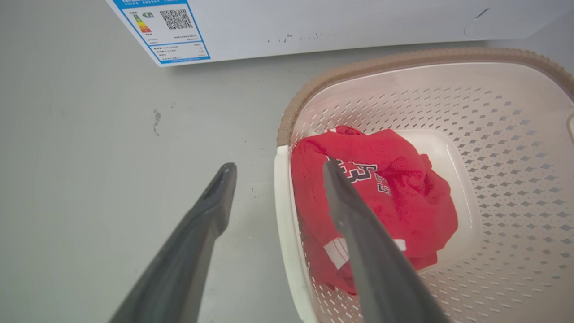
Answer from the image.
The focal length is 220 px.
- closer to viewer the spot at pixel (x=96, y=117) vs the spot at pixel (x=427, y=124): The spot at pixel (x=427, y=124)
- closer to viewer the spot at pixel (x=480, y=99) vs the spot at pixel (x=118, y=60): The spot at pixel (x=480, y=99)
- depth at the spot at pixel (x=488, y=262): 28 cm
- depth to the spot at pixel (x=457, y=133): 32 cm
